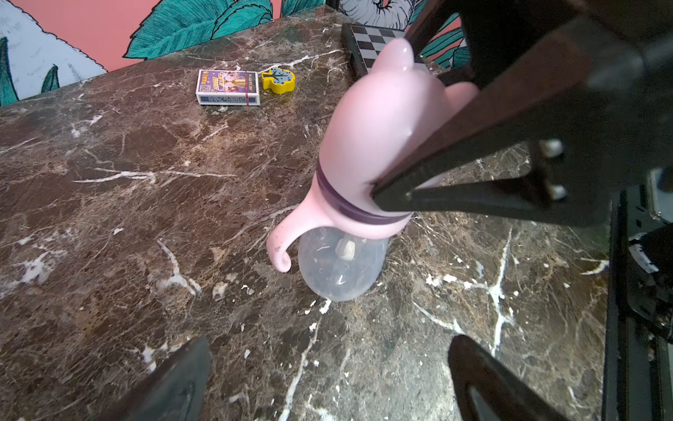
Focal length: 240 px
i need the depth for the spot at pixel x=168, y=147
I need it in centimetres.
30.2 cm, roughly.

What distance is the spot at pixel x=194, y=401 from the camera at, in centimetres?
Depth: 8.3 cm.

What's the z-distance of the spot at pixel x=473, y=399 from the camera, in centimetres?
Roughly 8.6 cm from the viewpoint.

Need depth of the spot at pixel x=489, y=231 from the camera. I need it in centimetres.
Looks like 32.8 cm.

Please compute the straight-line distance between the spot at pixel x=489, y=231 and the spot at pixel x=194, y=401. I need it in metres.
About 0.349 m.

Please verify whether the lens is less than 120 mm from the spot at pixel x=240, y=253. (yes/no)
no

